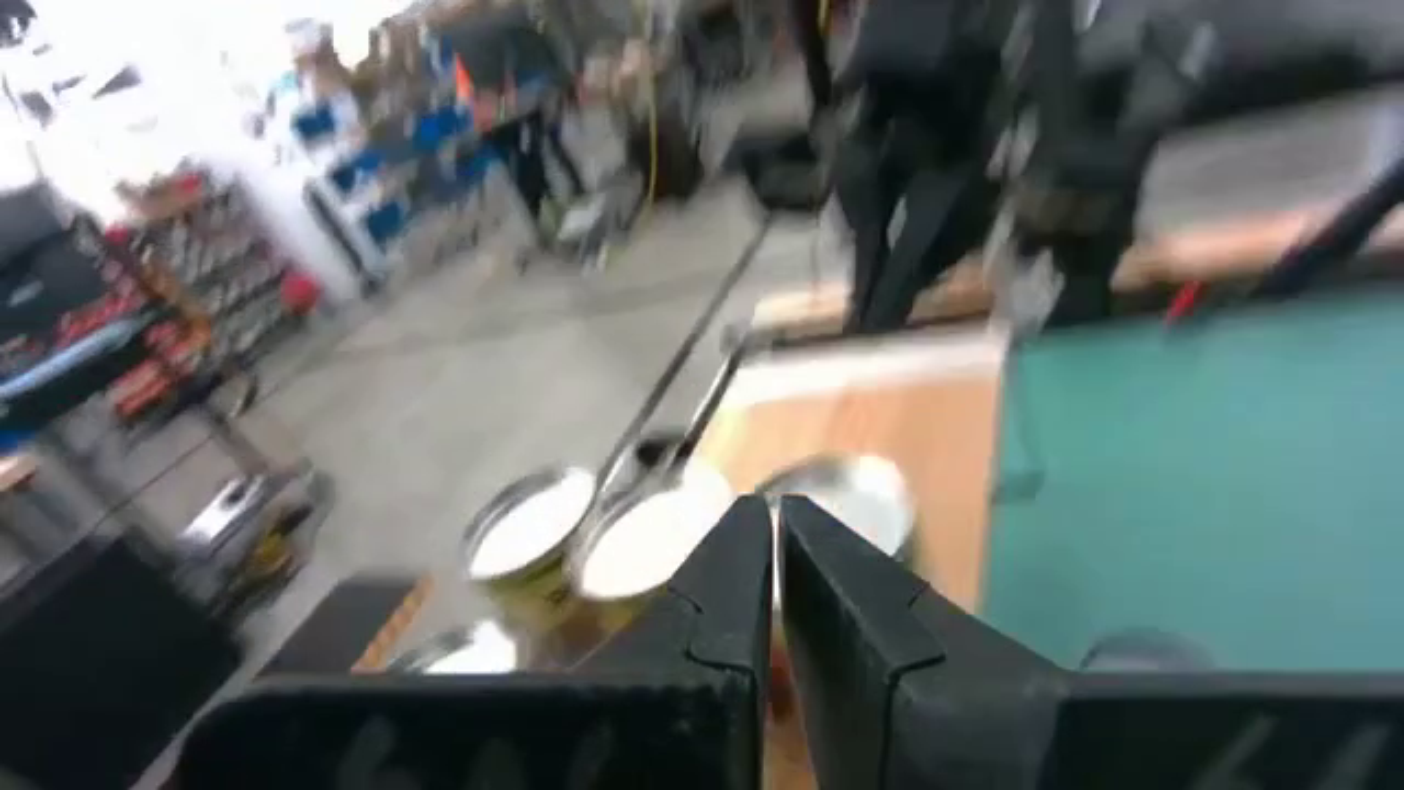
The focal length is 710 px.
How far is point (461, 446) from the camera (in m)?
2.977
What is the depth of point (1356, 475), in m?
0.446
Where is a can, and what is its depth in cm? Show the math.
Position in the image: (654, 523)
Opposite edges: (582, 599), (714, 467)
Apparent size = √((714 - 582)² + (599 - 467)²) = 187 px
Physical size ≈ 7.4 cm
Distance from the camera = focal length × physical size / apparent size = 710 × 7.4 / 187 = 28.1 cm
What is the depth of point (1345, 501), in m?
0.436
